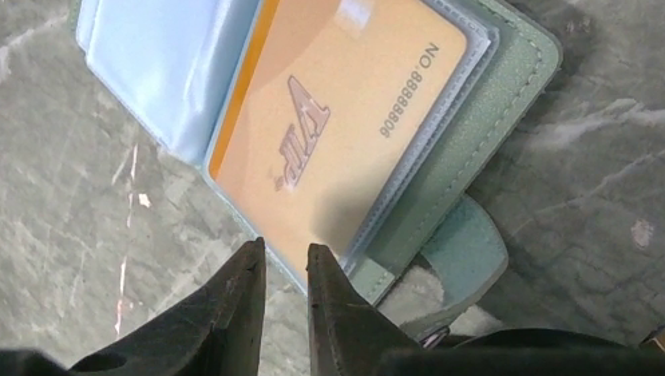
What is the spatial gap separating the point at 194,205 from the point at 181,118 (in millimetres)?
40

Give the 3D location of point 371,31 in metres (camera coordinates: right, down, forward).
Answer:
(0.008, -0.034, 0.127)

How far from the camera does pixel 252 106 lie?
159 millimetres

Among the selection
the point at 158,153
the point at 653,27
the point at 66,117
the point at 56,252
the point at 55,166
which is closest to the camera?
the point at 653,27

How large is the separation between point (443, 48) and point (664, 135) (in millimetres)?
44

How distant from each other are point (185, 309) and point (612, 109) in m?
0.089

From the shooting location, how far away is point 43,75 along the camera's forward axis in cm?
25.7

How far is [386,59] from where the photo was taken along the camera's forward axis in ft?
0.416

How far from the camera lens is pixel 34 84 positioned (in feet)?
0.873

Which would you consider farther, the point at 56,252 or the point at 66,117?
the point at 56,252

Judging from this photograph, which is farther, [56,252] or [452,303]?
[56,252]

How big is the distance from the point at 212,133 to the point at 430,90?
0.270 ft

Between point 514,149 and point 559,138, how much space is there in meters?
0.010

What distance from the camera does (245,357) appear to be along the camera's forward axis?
0.103 m

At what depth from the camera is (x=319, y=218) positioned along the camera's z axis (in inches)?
6.06

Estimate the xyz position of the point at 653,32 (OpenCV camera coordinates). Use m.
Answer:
(0.058, -0.028, 0.107)

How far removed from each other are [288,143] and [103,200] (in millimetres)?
135

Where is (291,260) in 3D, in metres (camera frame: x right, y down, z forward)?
(-0.012, 0.021, 0.165)

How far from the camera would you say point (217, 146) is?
0.175 m

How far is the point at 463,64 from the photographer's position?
11.7cm

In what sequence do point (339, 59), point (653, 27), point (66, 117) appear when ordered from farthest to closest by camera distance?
point (66, 117)
point (339, 59)
point (653, 27)

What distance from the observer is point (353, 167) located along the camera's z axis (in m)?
0.142

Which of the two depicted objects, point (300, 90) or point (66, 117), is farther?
point (66, 117)
